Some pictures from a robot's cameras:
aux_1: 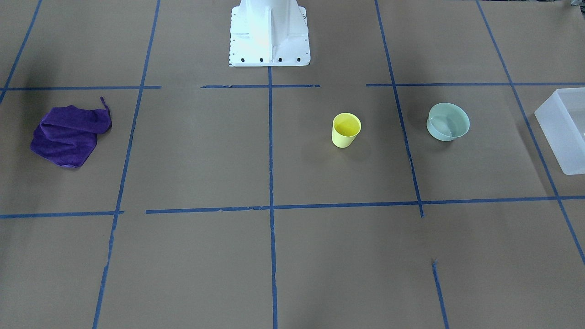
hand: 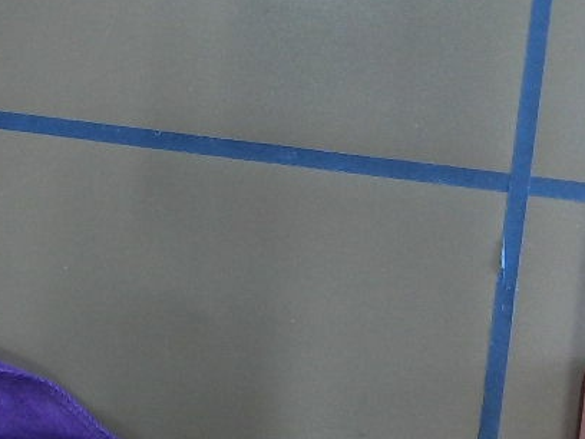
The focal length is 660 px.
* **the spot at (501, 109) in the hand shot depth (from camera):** 35.8 centimeters
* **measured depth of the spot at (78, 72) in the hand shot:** 35.8 centimeters
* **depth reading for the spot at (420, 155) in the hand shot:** 35.5 centimeters
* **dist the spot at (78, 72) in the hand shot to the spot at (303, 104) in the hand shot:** 12.5 centimeters
